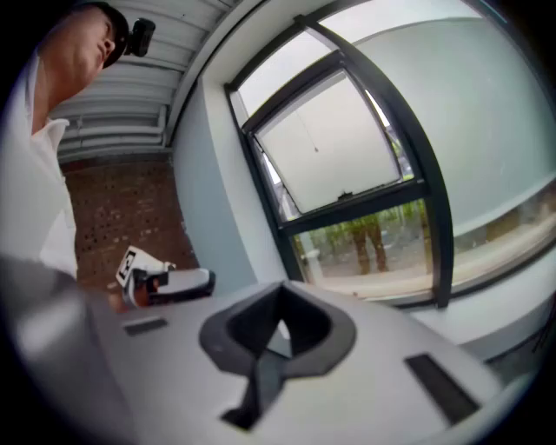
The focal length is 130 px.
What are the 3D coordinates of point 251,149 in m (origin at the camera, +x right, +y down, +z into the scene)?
(-0.216, -0.527, 0.901)

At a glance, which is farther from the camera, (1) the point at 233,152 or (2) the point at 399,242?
(1) the point at 233,152

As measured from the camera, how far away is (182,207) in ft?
4.641

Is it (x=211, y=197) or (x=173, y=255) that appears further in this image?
(x=173, y=255)

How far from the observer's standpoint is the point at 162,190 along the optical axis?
4.355 feet

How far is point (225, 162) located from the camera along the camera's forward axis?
0.759 meters

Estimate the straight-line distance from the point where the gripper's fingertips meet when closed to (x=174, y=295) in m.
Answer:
0.143

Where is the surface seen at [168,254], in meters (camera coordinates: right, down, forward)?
(-1.285, 0.404, 1.217)

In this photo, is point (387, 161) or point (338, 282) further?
point (338, 282)

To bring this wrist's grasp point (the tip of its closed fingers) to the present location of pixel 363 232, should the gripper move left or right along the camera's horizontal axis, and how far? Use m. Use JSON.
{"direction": "right", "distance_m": 0.540}

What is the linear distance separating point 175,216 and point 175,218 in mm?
23

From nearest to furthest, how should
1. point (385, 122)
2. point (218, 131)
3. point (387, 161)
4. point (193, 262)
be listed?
point (385, 122) → point (387, 161) → point (218, 131) → point (193, 262)

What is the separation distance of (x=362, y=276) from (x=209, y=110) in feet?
5.445

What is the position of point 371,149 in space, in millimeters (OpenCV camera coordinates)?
(584, -446, 684)

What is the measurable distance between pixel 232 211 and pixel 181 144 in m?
1.255

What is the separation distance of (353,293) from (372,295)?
0.150 metres

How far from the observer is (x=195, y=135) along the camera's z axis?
87.4cm

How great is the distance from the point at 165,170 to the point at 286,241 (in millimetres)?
1865

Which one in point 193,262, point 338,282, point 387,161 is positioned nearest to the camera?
point 387,161

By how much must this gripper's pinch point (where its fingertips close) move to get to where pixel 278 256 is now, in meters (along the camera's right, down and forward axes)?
(-0.007, 0.211, 0.789)

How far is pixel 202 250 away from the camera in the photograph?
119.5cm

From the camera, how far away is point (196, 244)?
1299 mm

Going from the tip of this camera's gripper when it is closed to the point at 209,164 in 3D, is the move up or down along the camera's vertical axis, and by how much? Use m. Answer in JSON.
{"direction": "up", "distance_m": 0.419}

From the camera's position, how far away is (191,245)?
1.457 m

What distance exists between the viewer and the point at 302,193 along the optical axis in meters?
1.075

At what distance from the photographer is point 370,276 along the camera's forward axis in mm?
768

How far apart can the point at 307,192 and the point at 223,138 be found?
2.476 feet
